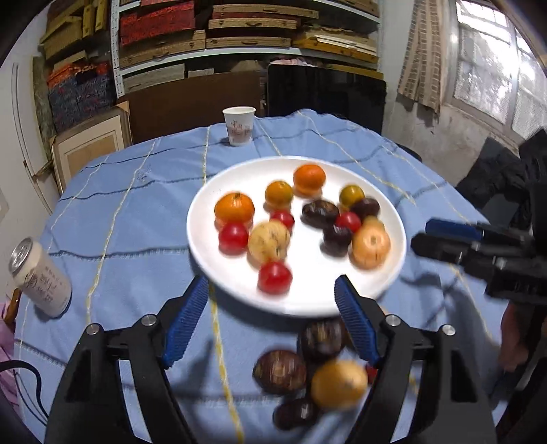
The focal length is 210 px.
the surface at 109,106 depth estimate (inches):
34.3
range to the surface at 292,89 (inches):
43.7
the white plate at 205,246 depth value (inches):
8.1
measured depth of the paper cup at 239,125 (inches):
16.5
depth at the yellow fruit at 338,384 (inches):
4.2
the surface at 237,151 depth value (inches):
17.3
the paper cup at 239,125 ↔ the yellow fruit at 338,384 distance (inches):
18.2
